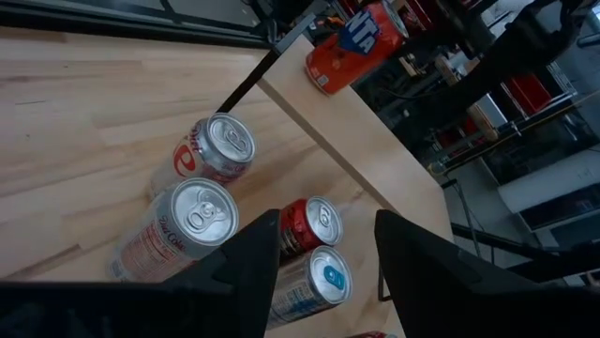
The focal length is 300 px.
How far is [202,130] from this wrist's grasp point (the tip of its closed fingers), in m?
0.19

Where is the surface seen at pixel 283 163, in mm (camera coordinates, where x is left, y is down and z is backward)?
(32, -14, -526)

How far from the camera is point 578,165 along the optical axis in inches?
144.66

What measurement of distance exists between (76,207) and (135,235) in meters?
0.10

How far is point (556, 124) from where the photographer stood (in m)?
3.85

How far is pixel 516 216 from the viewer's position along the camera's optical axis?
4.13m

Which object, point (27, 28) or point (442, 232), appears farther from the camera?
point (442, 232)

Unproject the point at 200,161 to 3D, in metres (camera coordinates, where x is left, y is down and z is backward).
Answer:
(0.090, -0.009, -0.267)

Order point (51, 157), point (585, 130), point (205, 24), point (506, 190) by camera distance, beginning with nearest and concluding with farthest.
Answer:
1. point (51, 157)
2. point (205, 24)
3. point (585, 130)
4. point (506, 190)

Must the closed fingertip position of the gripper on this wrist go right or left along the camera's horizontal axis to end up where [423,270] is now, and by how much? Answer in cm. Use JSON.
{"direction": "right", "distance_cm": 1.9}

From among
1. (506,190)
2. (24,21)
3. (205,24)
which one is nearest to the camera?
(24,21)

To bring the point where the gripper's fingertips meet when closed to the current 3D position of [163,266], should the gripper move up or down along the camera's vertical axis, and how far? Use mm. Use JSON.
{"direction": "down", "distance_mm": 50}

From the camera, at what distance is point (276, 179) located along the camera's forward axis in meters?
0.49

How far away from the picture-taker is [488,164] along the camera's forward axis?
4.34m

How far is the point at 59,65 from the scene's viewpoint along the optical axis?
0.33 m

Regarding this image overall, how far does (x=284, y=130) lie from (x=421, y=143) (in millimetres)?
305

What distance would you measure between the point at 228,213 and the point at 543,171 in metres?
4.84

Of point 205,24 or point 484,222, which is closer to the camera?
point 205,24

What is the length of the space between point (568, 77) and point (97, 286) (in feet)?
15.45

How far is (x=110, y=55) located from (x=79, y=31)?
1.56 inches

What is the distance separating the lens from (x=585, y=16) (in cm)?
44.0

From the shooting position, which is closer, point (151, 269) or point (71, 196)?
point (151, 269)

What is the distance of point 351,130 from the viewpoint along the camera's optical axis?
422 millimetres

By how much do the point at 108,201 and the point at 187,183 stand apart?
0.420 ft

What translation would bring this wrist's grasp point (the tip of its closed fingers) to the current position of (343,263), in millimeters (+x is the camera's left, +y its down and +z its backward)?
(-29, 66, -174)

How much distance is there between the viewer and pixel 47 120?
294mm

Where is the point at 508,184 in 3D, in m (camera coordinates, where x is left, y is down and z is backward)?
(-2.855, 0.176, -4.156)
